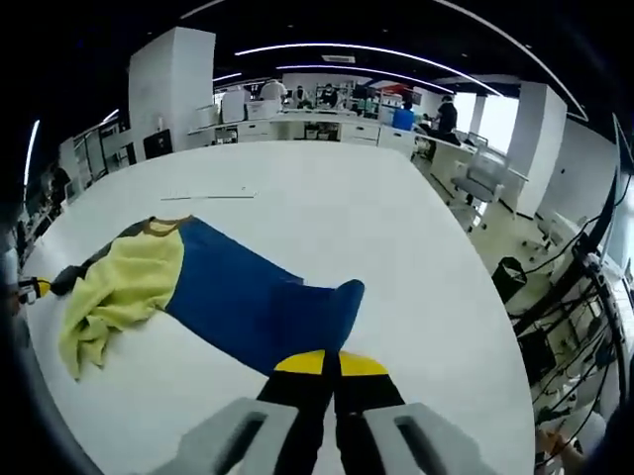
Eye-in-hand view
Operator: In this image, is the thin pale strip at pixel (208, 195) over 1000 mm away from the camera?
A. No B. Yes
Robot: A. No
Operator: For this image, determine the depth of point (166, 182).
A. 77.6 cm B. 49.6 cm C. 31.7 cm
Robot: B. 49.6 cm
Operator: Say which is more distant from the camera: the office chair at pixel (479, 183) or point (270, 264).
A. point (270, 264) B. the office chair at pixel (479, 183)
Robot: B. the office chair at pixel (479, 183)
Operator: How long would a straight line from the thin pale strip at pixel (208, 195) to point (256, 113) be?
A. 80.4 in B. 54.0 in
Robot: A. 80.4 in
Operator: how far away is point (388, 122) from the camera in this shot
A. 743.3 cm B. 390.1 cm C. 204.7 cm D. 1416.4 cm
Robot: C. 204.7 cm
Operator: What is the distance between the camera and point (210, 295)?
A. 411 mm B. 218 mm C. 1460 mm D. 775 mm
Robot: B. 218 mm
